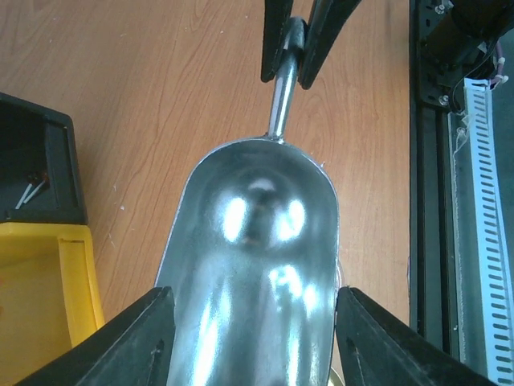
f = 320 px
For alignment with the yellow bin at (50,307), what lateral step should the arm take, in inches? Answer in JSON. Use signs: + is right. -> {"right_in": -7.4}
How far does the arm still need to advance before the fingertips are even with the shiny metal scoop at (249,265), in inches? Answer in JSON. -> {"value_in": 1.4}
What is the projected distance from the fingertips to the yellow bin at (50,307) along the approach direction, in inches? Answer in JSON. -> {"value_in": 5.6}
